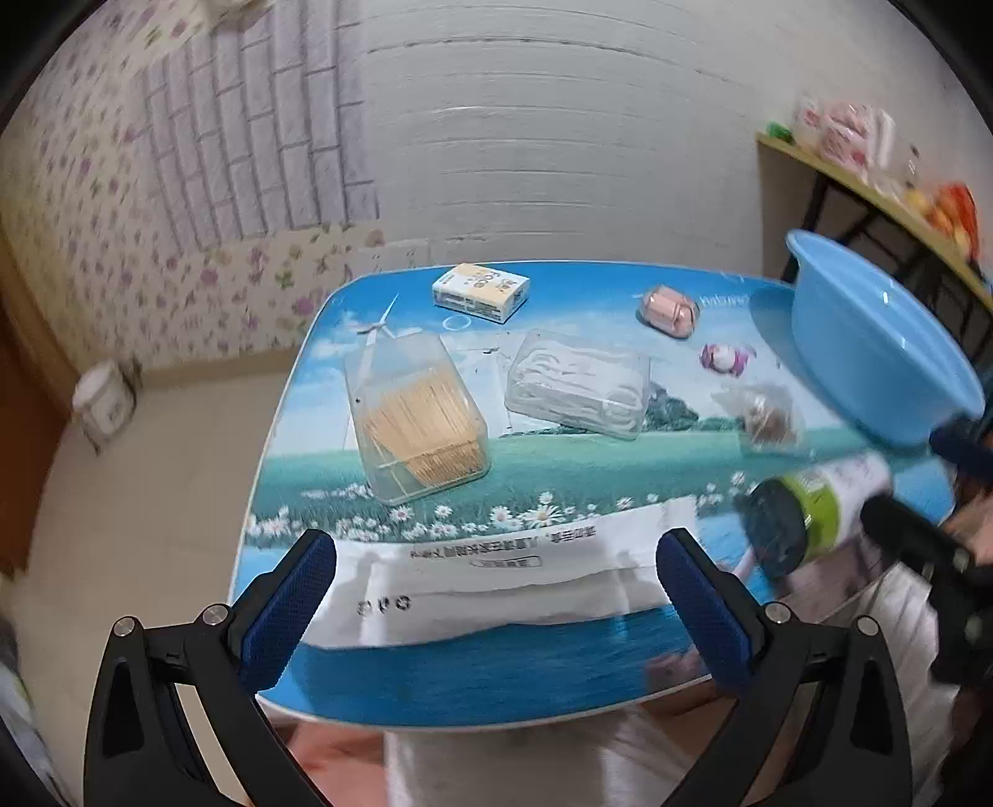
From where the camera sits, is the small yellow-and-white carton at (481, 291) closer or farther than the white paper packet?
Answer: farther
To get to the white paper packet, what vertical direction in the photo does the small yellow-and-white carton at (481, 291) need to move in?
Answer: down
